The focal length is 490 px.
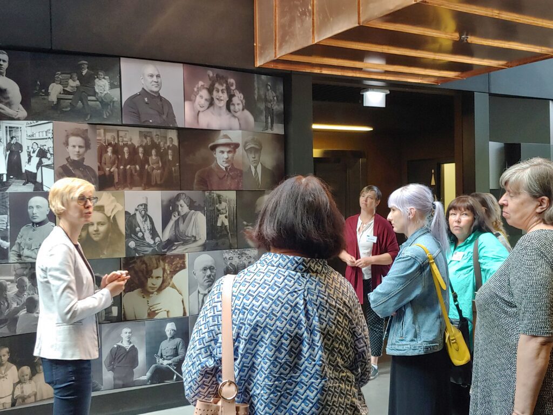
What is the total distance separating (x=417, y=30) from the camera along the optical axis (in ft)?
11.8

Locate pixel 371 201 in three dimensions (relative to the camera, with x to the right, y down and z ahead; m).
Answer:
(1.00, -0.06, 5.19)

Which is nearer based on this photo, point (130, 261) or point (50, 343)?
point (50, 343)

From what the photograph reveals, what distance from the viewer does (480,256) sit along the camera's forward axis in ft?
10.8

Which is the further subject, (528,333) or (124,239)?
(124,239)

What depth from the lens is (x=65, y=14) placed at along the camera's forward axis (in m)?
3.66

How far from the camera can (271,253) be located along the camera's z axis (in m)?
1.54

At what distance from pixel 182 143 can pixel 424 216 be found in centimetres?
224

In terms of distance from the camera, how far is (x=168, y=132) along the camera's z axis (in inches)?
164

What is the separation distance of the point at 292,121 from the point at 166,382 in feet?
8.56

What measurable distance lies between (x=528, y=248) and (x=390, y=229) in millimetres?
3341

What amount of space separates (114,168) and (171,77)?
2.94ft

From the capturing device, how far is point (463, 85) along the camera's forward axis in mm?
5906

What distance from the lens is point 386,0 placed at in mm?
3164

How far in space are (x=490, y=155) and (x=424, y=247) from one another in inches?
161

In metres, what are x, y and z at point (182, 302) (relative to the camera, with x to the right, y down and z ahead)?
(-0.80, 0.81, 4.22)

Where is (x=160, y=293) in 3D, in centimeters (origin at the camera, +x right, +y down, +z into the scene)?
(-97, 72, 412)

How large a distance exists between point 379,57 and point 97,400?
3646 millimetres

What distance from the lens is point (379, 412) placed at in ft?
13.2

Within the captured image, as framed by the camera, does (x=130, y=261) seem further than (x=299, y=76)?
No

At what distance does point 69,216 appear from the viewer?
2.71 meters

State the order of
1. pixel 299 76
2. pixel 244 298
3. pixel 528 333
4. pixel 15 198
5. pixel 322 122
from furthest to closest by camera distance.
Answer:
1. pixel 322 122
2. pixel 299 76
3. pixel 15 198
4. pixel 528 333
5. pixel 244 298

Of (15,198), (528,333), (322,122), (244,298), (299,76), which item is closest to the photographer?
(244,298)
